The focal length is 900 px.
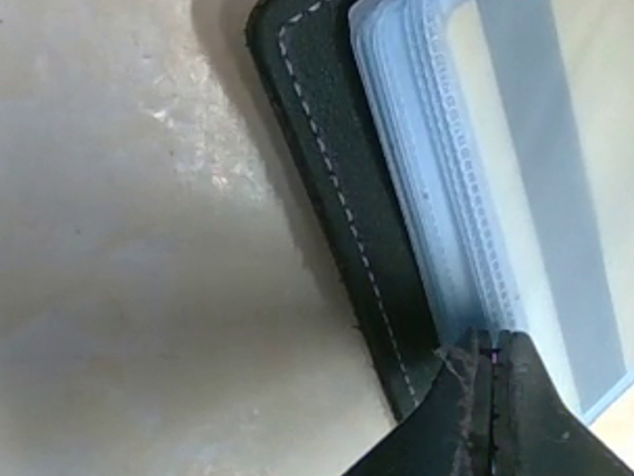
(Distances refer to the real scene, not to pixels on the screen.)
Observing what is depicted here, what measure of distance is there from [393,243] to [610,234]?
0.137 feet

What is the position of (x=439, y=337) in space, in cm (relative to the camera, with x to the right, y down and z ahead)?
(2.0, 1.6, 14.3)

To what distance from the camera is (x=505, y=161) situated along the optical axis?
129 mm

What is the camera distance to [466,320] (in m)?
0.140

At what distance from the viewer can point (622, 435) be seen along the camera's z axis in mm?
192

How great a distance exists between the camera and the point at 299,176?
129mm

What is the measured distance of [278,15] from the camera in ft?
0.373

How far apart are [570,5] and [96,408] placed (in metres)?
0.086

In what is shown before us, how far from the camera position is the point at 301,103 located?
0.119 m

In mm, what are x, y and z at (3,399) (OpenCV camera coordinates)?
(-37, 20, 120)

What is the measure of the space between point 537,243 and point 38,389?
0.073 meters

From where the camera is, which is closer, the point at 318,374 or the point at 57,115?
the point at 57,115

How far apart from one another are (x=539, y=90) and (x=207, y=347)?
6.0 cm

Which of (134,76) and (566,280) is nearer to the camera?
(134,76)

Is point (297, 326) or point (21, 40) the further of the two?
point (297, 326)

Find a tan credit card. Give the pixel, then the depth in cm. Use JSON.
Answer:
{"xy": [597, 132], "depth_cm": 13.9}

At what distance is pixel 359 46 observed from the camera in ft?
0.381

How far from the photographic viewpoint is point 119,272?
122mm
